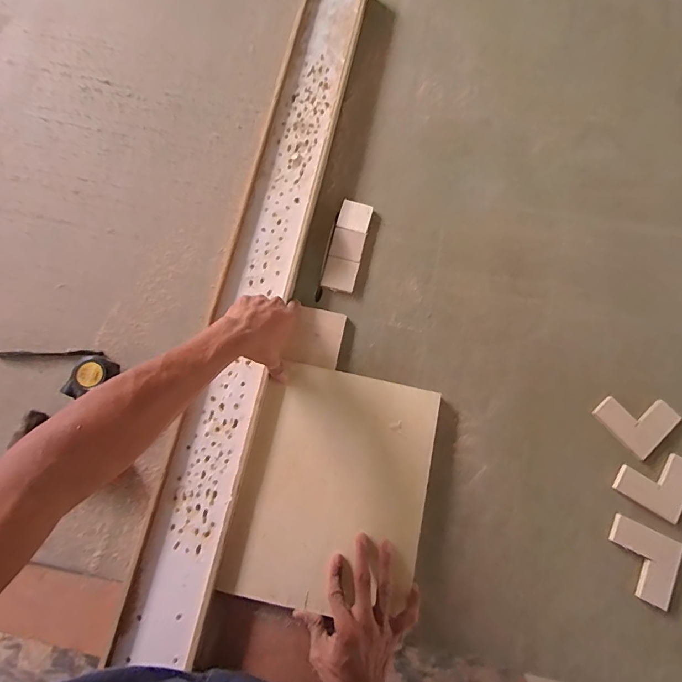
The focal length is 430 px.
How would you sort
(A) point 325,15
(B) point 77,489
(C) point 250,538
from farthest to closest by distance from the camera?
(A) point 325,15
(C) point 250,538
(B) point 77,489

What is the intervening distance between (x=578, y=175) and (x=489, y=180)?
14.6 centimetres

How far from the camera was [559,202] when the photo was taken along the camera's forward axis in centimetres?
71.2

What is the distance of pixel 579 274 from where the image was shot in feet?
2.239

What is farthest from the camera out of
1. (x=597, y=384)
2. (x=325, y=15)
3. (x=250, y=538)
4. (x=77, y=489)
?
(x=325, y=15)

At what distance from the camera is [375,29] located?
791mm

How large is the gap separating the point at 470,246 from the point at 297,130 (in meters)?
0.348

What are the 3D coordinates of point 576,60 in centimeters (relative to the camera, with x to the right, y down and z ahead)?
(43.3, -51.6, 78.7)

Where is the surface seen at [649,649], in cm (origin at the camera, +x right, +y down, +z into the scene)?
(39.5, 39.6, 55.0)

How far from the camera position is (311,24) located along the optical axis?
76.8cm

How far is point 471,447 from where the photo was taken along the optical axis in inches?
24.47

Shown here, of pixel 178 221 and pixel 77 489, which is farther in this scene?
pixel 178 221

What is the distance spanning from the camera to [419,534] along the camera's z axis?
570 mm

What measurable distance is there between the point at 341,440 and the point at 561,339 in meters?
0.371

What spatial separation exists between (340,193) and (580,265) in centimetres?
40.5

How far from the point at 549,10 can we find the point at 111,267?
0.905 meters

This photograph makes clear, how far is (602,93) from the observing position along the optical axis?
0.769 metres

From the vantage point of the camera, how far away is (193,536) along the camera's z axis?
0.565 m

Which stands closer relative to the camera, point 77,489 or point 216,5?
point 77,489

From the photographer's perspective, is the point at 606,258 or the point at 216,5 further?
the point at 216,5

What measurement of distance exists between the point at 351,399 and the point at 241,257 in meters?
0.276

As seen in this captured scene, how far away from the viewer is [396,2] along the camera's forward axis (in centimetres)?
80.4

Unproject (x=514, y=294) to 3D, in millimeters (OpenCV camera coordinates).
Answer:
(277, -75, 684)
